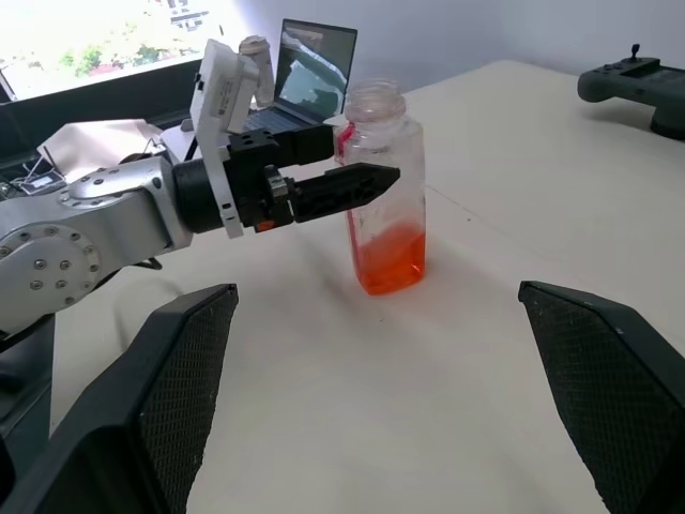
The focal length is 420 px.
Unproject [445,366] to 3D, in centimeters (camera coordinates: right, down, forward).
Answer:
(7.1, 7.3, 28.1)

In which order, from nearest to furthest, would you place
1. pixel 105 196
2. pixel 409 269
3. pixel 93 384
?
1. pixel 93 384
2. pixel 105 196
3. pixel 409 269

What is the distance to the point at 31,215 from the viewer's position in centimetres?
23.7

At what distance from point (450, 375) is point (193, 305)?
23.0cm

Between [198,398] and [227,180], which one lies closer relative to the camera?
[198,398]

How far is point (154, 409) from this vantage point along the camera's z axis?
0.198 ft

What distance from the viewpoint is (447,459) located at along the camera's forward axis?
0.232m

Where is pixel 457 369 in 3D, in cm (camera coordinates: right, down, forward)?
(7.8, 7.4, 27.8)

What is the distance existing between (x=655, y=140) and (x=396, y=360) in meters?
0.425

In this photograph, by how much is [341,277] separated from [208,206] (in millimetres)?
138

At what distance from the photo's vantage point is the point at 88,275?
24.9cm

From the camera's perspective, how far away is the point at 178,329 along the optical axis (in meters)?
0.071

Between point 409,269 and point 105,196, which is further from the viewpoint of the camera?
point 409,269

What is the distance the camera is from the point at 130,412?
0.184ft

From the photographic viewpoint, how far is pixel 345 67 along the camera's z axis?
0.911 meters

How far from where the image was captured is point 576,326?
0.081 metres

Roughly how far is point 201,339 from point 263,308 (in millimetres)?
271

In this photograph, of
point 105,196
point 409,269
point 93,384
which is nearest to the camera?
point 93,384

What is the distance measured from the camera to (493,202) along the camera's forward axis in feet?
1.392

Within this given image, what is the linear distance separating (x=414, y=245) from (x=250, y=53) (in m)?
0.946

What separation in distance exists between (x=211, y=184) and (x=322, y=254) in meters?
0.156

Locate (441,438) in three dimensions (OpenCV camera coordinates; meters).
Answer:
(0.058, 0.105, 0.242)

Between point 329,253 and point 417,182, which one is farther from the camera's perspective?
point 329,253
